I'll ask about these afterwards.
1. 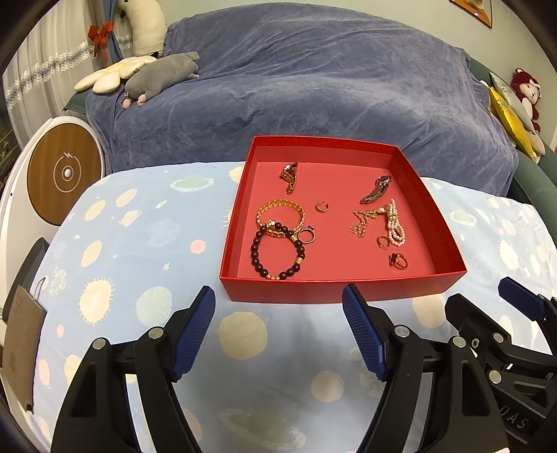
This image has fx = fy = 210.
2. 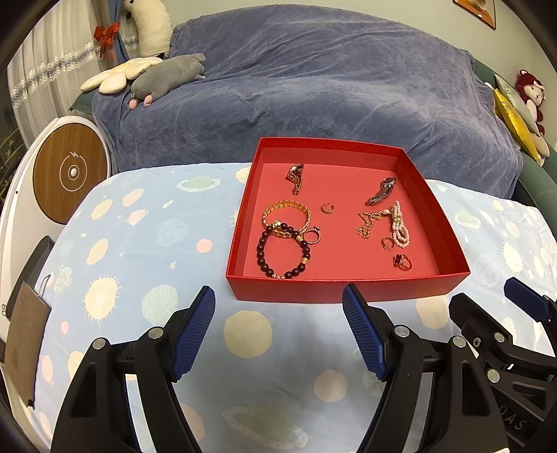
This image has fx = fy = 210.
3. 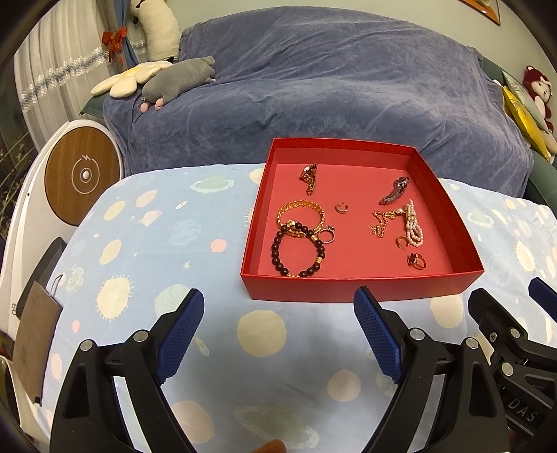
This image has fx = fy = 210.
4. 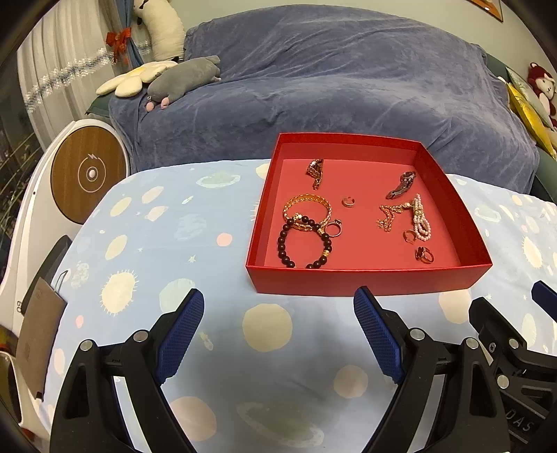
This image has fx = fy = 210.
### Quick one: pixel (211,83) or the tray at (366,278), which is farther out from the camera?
Pixel (211,83) is the more distant one.

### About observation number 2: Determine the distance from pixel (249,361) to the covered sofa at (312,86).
Approximately 34.5 in.

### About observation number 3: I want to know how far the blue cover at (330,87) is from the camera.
Looks like 27.0 in.

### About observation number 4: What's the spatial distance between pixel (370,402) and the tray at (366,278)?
Somewhere around 4.2 in.

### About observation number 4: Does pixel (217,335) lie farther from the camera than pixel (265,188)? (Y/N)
N

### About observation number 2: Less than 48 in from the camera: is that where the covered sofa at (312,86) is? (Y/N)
Y

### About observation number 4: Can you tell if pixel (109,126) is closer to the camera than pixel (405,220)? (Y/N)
N

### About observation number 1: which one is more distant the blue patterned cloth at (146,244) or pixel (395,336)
Looks like the blue patterned cloth at (146,244).

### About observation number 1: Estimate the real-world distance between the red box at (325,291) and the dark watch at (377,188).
Best guess: 7.9 in.

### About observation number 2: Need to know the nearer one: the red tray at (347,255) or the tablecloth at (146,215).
The red tray is the nearer one.

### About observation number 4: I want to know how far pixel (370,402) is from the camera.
About 4.9 in.

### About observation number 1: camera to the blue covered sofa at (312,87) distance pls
26.2 in, roughly.

